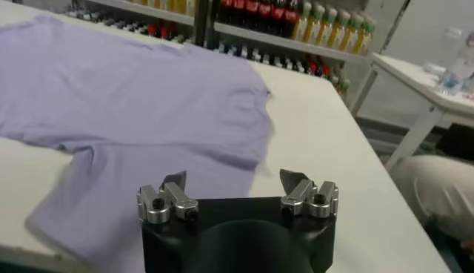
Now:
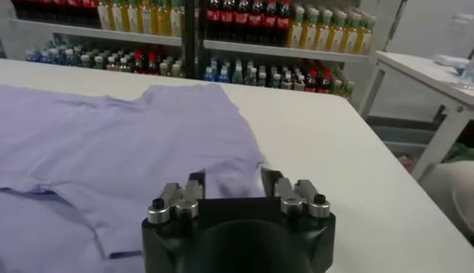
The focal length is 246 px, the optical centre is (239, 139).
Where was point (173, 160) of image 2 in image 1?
[182, 100]
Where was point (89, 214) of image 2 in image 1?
[121, 119]
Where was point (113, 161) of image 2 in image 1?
[136, 94]
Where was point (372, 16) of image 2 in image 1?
[373, 20]
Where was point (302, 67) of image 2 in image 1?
[304, 61]
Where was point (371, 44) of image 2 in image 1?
[369, 47]
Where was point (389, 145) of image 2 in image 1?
[373, 143]
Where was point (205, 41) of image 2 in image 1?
[216, 24]
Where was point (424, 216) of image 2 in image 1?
[363, 161]
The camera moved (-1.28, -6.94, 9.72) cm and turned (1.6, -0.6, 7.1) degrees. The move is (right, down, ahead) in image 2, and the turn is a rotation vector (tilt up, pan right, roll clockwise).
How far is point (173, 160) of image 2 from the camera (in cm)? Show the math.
Same point in image 1: (182, 100)
Lens distortion: small
With the camera's turn undone = (182, 100) rotated by (-1.6, 0.6, -7.1) degrees = (181, 114)
Parallax in y = 114 - 160 = -46 px
Pixels from centre = 114 - 139 = -25 px
Depth = (focal length * move down - pixels from centre * move ahead) / parallax = (246 * (-6.94) - (-25) * 9.72) / (-46) = (-1707.24 - (-243)) / (-46) = -1464.24 / (-46) = 31.8 cm
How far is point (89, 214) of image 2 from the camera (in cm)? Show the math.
Same point in image 1: (121, 119)
Lens distortion: small
With the camera's turn undone = (121, 119) rotated by (-1.6, 0.6, -7.1) degrees = (123, 140)
Parallax in y = 140 - 214 = -74 px
Pixels from centre = 140 - 139 = 1 px
Depth = (focal length * move down - pixels from centre * move ahead) / parallax = (246 * (-6.94) - 1 * 9.72) / (-74) = (-1707.24 - 9.72) / (-74) = -1716.96 / (-74) = 23.2 cm
